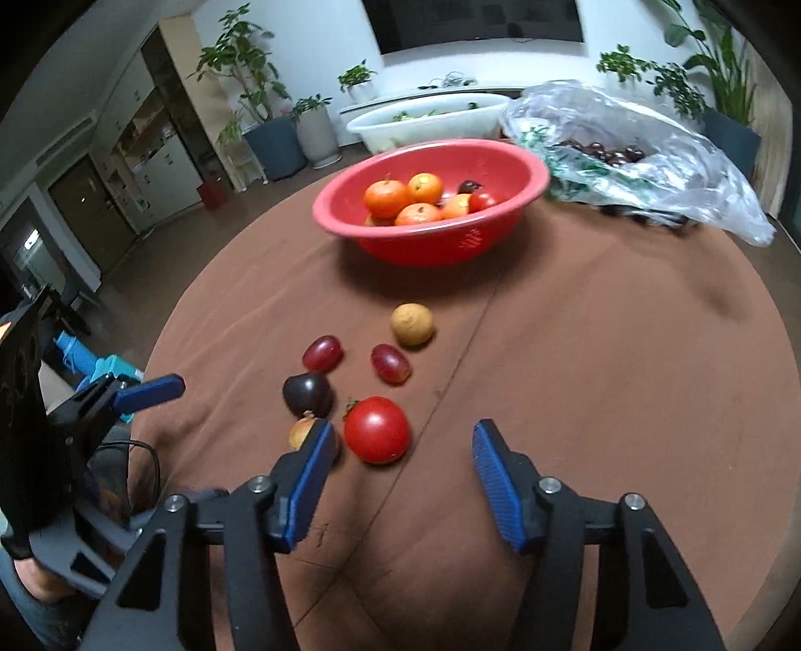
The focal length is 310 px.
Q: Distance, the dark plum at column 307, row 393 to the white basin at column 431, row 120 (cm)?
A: Somewhere around 30 cm.
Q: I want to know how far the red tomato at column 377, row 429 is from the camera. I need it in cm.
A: The red tomato at column 377, row 429 sits about 14 cm away.
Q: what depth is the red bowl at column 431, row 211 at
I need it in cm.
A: Looks like 23 cm.
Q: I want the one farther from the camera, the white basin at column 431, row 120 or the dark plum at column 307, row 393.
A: The white basin, I'd say.
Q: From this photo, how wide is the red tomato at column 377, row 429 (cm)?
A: Probably around 3 cm.
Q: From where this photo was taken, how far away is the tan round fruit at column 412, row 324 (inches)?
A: 7 in.
